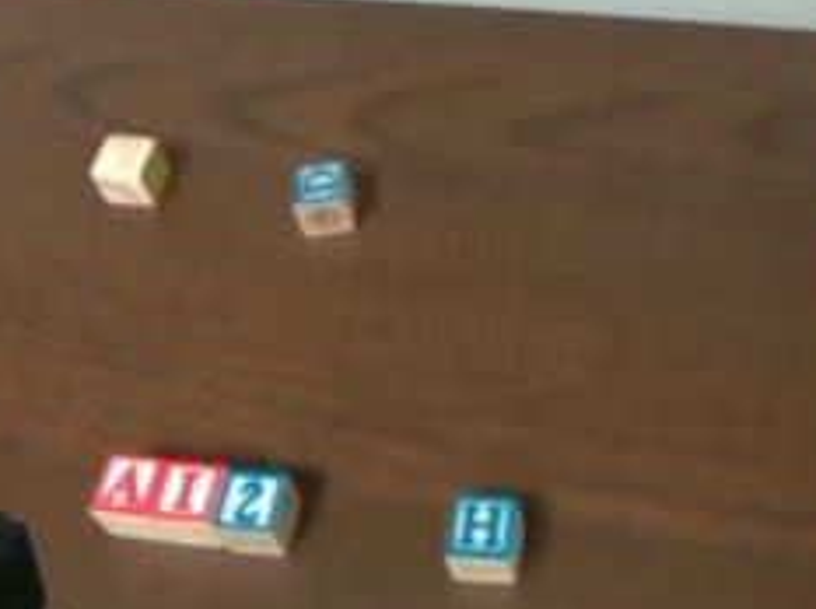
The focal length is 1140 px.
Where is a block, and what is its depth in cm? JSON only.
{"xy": [488, 509], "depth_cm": 51.7}
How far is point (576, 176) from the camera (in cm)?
67.3
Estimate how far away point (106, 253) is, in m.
0.654
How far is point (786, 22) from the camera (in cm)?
75.9
